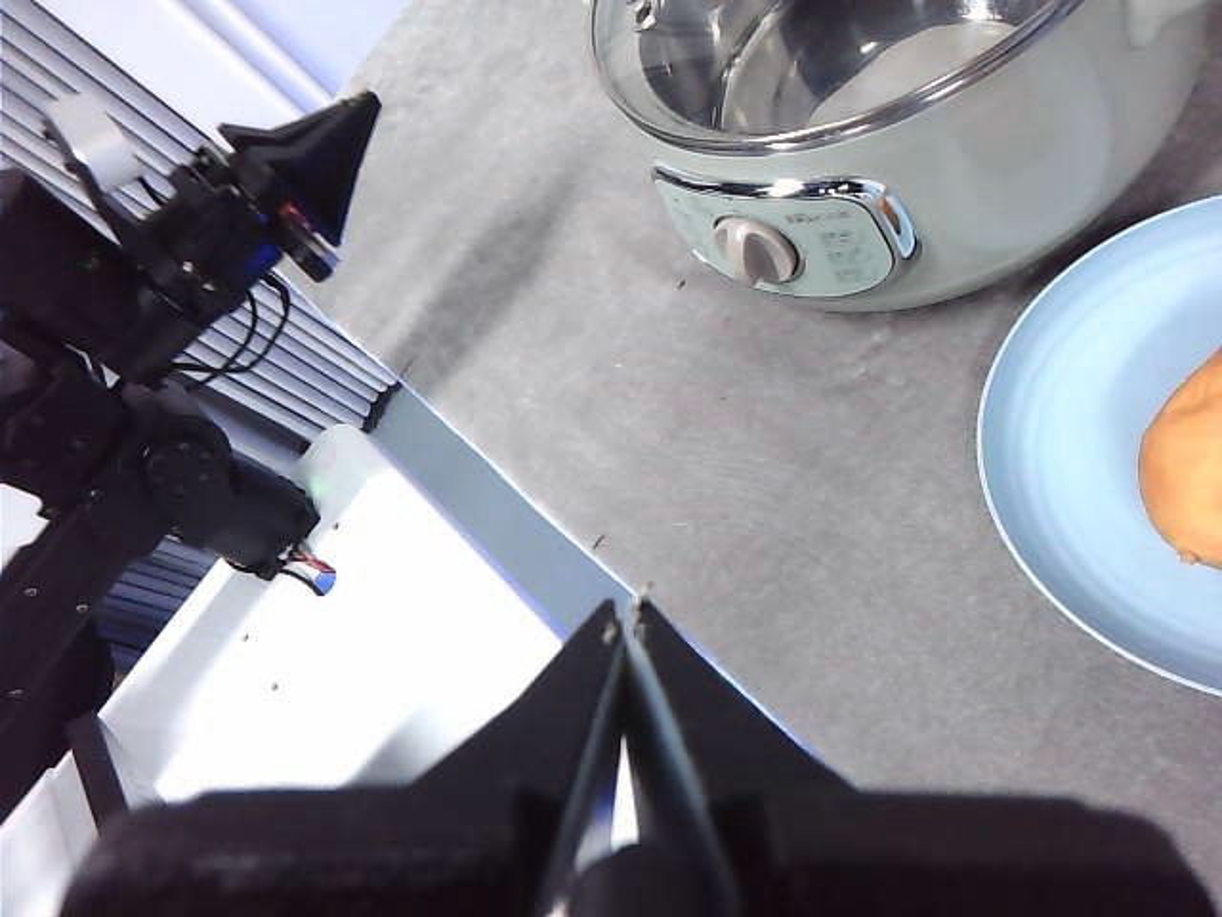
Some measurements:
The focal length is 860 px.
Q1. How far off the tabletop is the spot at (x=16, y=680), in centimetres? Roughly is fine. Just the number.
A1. 13

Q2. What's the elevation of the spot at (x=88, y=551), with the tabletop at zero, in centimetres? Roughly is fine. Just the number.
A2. 14

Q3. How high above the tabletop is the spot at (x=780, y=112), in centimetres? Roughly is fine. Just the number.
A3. 4

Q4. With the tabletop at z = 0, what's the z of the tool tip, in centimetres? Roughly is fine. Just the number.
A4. 26

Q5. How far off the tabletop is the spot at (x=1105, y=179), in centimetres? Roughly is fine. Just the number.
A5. 5

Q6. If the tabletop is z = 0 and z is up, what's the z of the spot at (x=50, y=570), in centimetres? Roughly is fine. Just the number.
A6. 15

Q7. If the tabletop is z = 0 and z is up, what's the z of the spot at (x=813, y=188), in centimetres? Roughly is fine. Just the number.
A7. 12

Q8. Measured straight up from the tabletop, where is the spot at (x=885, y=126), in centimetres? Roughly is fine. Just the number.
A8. 13

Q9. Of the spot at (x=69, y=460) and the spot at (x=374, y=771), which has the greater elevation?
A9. spot at (x=69, y=460)

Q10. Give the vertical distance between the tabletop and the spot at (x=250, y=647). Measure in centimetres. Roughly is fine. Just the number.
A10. 0

